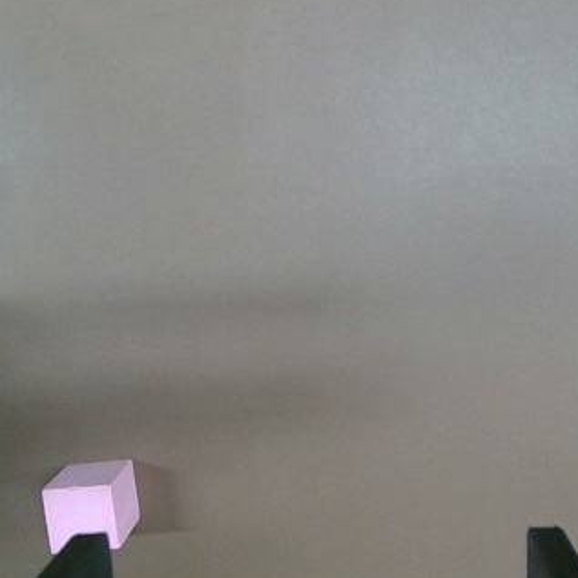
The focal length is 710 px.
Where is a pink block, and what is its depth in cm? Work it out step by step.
Location: (92, 498)
Endpoints: (45, 510), (138, 502)
Apparent size = √((138 − 45)² + (510 − 502)²) = 93 px
Physical size ≈ 7.9 cm
Distance from the camera = focal length × physical size / apparent size = 710 × 7.9 / 93 = 60.3 cm
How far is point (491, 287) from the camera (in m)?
0.641
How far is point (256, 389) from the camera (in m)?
0.656
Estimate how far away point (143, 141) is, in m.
0.628
